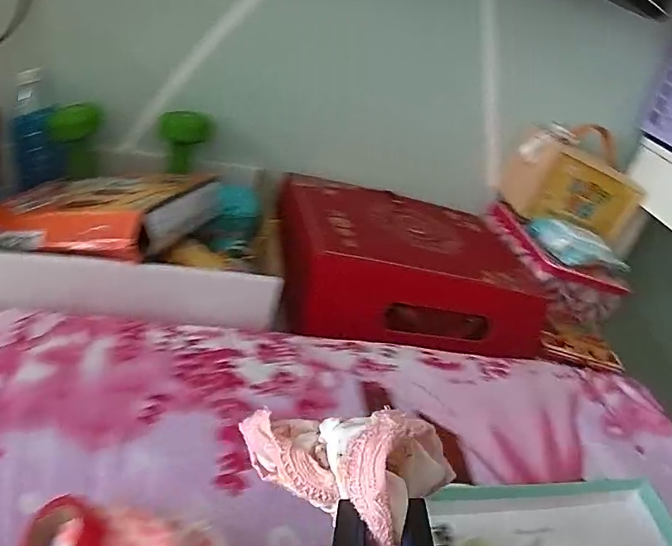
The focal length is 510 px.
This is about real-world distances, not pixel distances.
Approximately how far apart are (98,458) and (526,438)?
1.174 feet

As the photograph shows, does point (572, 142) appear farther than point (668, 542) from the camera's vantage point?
Yes

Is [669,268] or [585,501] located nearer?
[585,501]

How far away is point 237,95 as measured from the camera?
670 millimetres

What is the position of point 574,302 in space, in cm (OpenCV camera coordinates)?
(35.9, 3.4, 71.2)

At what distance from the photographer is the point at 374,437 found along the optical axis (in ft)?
0.375

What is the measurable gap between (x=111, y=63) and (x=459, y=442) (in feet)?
2.061

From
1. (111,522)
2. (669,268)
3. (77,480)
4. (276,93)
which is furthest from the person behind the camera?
(669,268)

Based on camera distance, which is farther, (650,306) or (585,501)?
(650,306)

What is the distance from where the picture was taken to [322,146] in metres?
0.734

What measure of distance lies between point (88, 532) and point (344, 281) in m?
0.375

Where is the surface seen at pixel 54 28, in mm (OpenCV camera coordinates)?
(-374, -349, 554)

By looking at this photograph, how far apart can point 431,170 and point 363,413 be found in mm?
495

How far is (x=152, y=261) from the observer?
450 mm

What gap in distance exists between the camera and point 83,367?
354 millimetres

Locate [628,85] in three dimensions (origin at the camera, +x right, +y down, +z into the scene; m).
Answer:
(0.488, -0.354, 0.742)

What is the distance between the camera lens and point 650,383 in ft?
3.974

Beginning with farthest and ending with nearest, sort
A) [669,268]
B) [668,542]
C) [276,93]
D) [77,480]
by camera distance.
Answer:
[669,268] → [276,93] → [668,542] → [77,480]

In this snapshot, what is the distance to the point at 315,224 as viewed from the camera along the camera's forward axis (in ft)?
1.921

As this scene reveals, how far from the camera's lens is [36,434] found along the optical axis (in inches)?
11.32

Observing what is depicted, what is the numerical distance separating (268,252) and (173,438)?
0.862 feet

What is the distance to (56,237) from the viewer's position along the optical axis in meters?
0.426

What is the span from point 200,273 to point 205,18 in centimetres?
38.3
